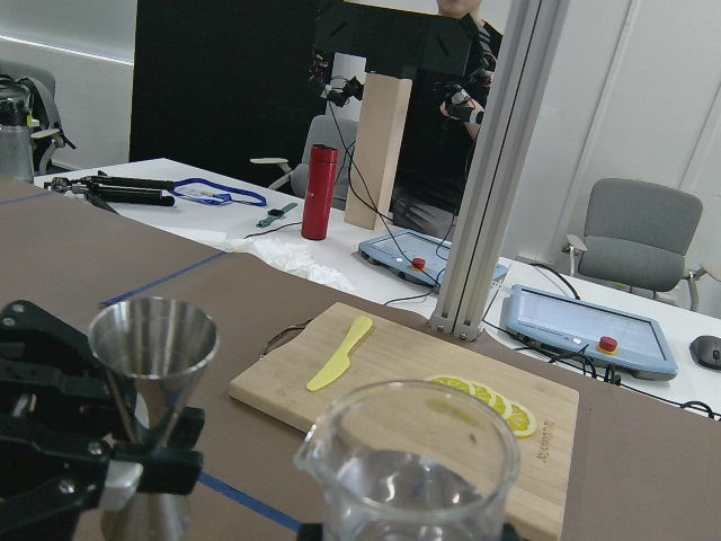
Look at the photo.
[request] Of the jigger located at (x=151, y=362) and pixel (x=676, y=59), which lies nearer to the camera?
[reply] jigger located at (x=151, y=362)
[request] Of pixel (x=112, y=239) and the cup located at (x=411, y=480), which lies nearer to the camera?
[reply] cup located at (x=411, y=480)
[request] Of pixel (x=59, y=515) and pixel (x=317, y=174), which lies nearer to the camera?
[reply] pixel (x=59, y=515)
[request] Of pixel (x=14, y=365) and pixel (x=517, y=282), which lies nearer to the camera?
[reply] pixel (x=14, y=365)
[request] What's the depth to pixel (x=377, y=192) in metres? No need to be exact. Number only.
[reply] 1.38
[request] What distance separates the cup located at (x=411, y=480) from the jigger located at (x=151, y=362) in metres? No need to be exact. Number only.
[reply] 0.14
